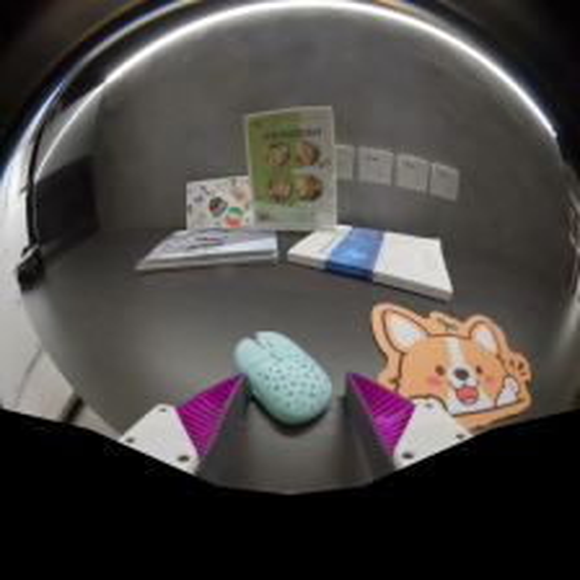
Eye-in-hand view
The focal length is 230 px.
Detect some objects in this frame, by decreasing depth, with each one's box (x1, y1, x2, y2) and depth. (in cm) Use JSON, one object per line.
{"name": "white patterned card", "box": [186, 176, 254, 230], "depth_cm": 59.0}
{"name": "white wall socket", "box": [337, 145, 355, 179], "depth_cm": 49.5}
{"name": "white wall socket", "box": [357, 148, 394, 184], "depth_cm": 49.3}
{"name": "white wall socket", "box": [396, 155, 430, 192], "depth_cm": 47.3}
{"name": "white book", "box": [135, 228, 277, 272], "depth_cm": 45.8}
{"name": "magazine", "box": [243, 106, 337, 230], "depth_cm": 45.7}
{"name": "white wall socket", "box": [430, 163, 458, 202], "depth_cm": 45.6}
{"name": "white book", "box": [287, 225, 453, 300], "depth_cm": 39.5}
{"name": "mint green computer mouse", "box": [236, 331, 331, 425], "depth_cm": 16.1}

